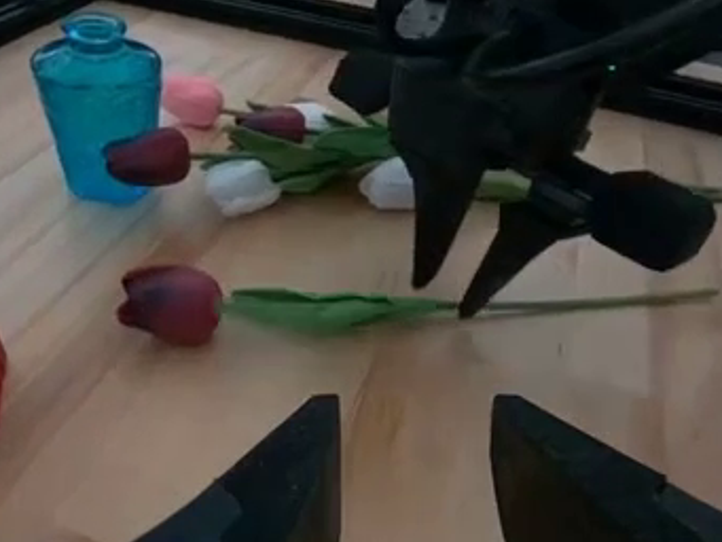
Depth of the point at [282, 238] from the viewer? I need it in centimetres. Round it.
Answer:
I'd say 41cm.
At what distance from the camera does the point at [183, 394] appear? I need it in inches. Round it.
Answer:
About 12in from the camera.
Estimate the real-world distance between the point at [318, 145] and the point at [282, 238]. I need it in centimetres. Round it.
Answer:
roughly 6cm
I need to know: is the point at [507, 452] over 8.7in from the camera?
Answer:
No
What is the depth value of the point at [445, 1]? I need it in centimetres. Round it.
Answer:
Approximately 28cm.
